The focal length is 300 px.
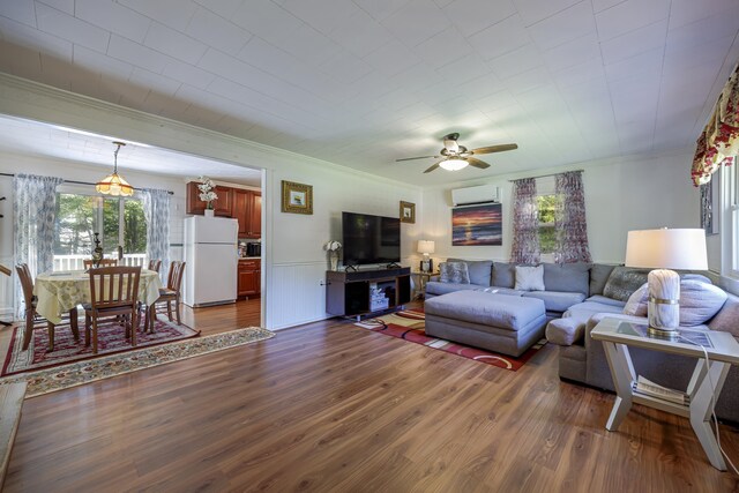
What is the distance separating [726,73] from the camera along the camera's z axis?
2248mm

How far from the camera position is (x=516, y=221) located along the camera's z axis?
17.6 feet

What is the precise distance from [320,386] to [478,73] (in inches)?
109

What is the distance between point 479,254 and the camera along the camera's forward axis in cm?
591

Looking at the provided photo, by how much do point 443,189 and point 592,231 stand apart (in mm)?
2722

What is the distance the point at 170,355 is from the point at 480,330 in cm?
329

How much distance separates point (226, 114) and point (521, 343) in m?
3.79

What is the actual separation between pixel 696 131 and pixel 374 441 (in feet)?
15.4

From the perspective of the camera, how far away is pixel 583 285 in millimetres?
4480

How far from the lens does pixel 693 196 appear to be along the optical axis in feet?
13.1

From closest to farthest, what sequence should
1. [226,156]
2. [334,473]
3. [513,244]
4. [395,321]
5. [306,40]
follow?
[334,473] < [306,40] < [226,156] < [395,321] < [513,244]

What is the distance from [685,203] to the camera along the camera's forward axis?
160 inches

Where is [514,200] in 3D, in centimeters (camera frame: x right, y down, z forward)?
(260, -83, 544)

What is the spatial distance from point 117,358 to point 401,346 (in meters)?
2.90

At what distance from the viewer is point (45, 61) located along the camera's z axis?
2152mm

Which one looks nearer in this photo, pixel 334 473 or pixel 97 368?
pixel 334 473

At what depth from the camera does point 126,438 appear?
1.83 metres

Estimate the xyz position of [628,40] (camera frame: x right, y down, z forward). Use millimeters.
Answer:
(1649, -1307, 1927)

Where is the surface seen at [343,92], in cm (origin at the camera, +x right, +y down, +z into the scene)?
(-22, -132, 260)

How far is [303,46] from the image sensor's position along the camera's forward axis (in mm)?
2006

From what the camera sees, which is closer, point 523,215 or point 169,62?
point 169,62

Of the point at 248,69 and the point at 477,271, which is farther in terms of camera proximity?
the point at 477,271

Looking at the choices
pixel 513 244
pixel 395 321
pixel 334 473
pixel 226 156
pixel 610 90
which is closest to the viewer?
pixel 334 473
